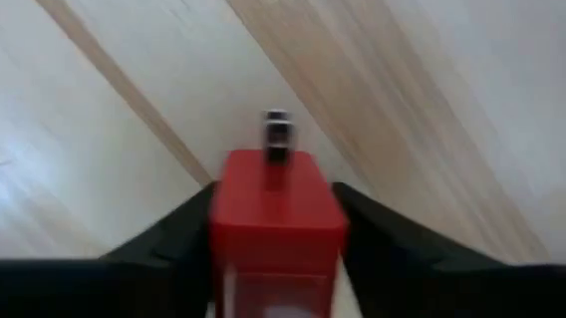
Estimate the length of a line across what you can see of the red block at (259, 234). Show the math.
Actual span ≈ 2.8 cm
Edge pixels: (210, 234), (344, 234)
Apparent span = 344 − 210 = 134 px
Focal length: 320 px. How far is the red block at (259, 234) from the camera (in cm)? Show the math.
Distance from the camera = focal length × actual span ÷ apparent span = 320 × 2.8 ÷ 134 = 6.7 cm
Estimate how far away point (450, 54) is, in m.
0.087
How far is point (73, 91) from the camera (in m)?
0.094
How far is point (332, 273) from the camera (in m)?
0.072
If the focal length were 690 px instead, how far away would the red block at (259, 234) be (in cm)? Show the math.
Distance from the camera = focal length × actual span ÷ apparent span = 690 × 2.8 ÷ 134 = 14.4 cm
